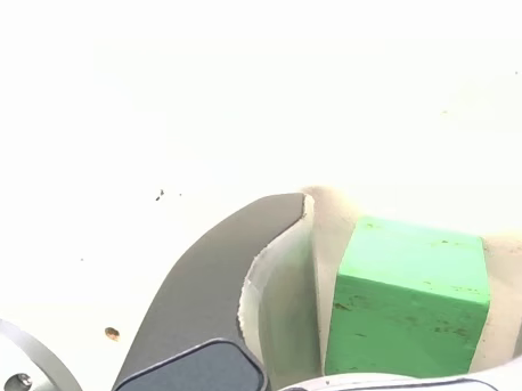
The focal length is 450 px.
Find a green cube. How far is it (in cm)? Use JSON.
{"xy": [412, 290], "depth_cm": 11.6}
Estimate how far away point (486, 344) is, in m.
0.164
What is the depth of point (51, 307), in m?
0.218
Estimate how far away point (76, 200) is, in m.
0.183
